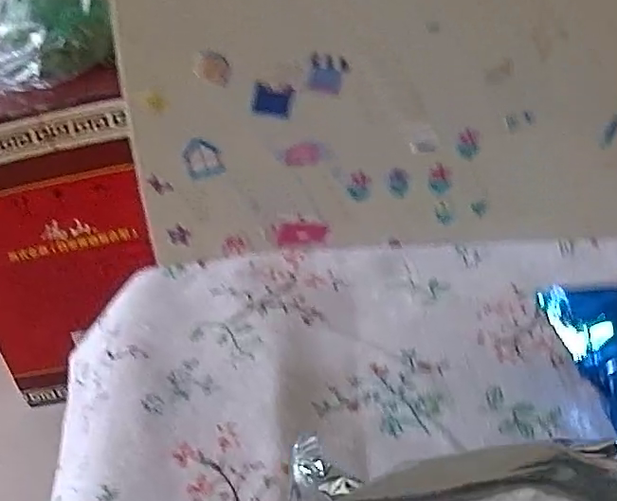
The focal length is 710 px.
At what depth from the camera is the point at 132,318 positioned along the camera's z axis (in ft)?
1.096

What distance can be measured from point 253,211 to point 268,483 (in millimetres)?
145

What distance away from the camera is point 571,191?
340 mm

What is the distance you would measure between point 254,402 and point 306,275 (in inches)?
3.42

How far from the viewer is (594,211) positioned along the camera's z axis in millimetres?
347

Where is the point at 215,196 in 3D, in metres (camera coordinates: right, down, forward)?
(-0.045, -0.027, 0.341)

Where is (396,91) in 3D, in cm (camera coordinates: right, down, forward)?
(3.7, -7.2, 30.9)

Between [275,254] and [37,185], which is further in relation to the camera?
[37,185]

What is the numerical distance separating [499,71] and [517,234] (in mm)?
94

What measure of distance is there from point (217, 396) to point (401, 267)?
4.61 inches

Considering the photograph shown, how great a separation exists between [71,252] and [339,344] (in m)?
0.343

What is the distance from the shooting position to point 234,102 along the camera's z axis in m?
0.312

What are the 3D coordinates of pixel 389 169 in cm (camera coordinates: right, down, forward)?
(3.7, -3.9, 33.3)

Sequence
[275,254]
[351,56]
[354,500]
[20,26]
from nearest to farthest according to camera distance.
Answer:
[354,500]
[351,56]
[275,254]
[20,26]

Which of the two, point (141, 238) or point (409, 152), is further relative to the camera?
point (141, 238)

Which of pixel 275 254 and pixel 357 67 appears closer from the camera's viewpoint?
pixel 357 67

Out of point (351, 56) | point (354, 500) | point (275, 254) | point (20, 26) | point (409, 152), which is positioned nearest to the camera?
point (354, 500)

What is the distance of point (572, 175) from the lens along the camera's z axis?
1.099ft

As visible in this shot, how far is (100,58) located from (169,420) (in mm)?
366

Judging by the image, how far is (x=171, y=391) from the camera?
0.952 ft

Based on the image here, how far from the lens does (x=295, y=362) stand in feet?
0.974

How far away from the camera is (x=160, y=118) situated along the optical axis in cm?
31.6

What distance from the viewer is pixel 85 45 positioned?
52.4 centimetres
